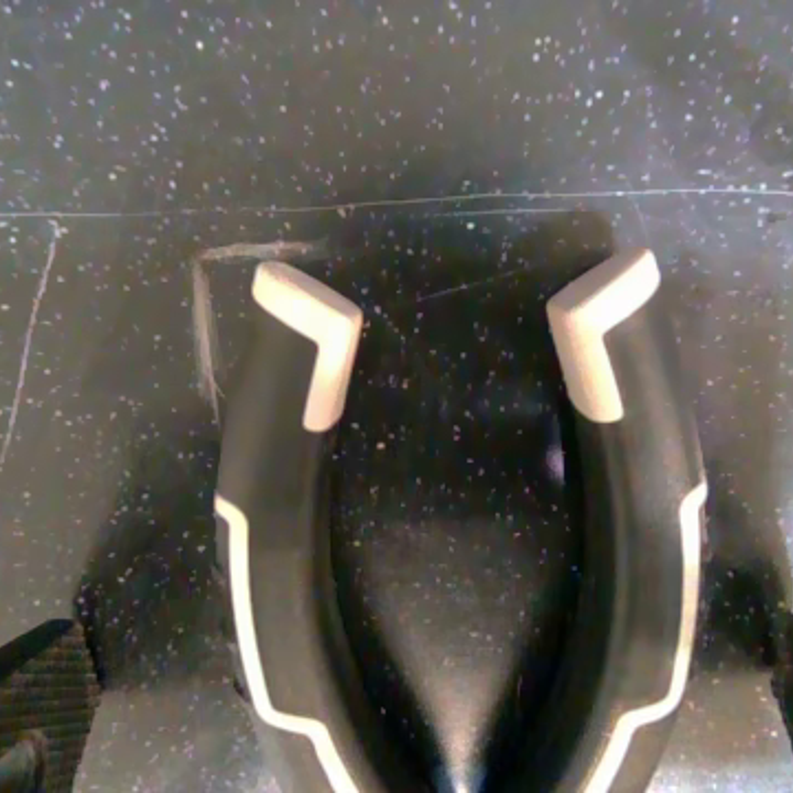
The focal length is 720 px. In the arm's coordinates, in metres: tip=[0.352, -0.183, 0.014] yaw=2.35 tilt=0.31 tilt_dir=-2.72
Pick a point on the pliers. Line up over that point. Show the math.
Pliers: at (598, 736)
Going straight down, the gripper lands at: (419, 656)
Error right in the image: about 0.021 m
Error up in the image: about -0.001 m
Image right, in the arm's axes = (cos(yaw), sin(yaw)) = (cos(2.35), sin(2.35)) = (-0.703, 0.711)
Image up, in the arm's axes = (-sin(yaw), cos(yaw)) = (-0.711, -0.703)
Move = error right * image right + error up * image up = 0.021 * (-0.703, 0.711) + (-0.001) * (-0.711, -0.703) = (-0.014, 0.016) m
New position = tip + move = (0.352, -0.183) + (-0.014, 0.016) = (0.338, -0.167) m
Length of the move = sqrt((-0.014)^2 + 0.016^2) = 0.021 m
Already lined up (within 0.02 m)? 0.021 >= 0.02, so no
